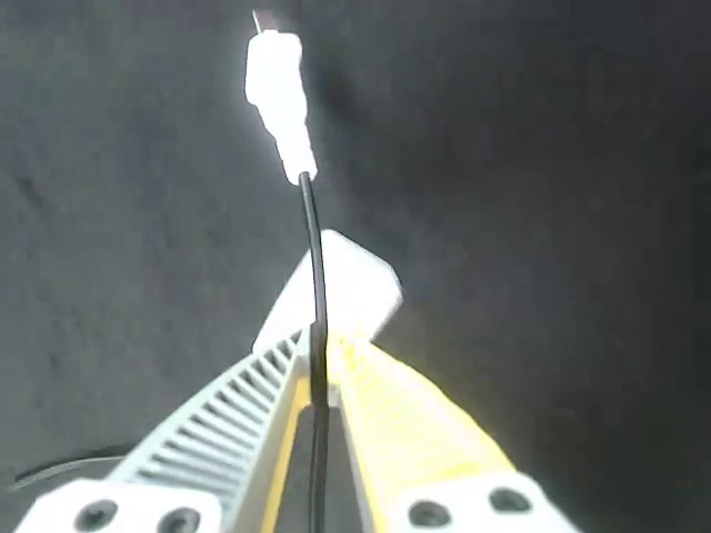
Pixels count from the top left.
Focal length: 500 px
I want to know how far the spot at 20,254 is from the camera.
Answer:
Relative to the camera, the spot at 20,254 sits at a depth of 18.9 cm.
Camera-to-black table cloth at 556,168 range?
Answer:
The estimated depth of the black table cloth at 556,168 from the camera is 17.1 cm.
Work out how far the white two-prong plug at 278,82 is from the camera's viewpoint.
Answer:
By my estimate, the white two-prong plug at 278,82 is 13.8 cm from the camera.
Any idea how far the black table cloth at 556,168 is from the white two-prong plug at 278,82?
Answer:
The actual distance between the black table cloth at 556,168 and the white two-prong plug at 278,82 is close to 9.7 cm.
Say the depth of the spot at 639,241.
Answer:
In camera coordinates, the spot at 639,241 has a depth of 17.6 cm.
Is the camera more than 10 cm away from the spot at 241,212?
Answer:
yes
